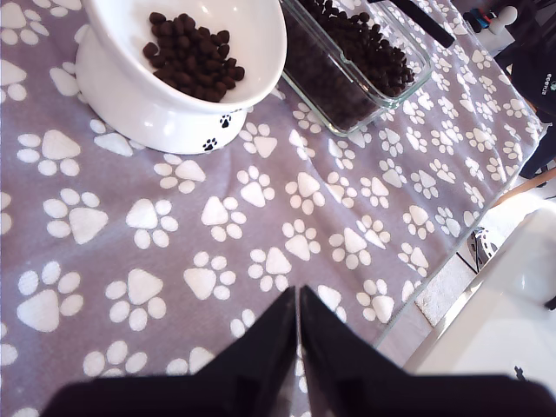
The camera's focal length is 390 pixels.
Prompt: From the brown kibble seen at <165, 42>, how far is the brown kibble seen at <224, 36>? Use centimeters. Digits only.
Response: 4.5

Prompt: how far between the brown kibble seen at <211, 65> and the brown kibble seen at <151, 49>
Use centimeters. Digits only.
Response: 3.8

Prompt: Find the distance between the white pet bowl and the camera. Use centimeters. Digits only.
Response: 22.6

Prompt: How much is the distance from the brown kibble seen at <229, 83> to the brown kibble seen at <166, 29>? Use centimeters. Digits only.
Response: 5.0

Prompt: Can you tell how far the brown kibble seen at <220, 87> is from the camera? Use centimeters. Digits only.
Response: 25.5

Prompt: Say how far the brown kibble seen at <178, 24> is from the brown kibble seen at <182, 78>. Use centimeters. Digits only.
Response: 4.0

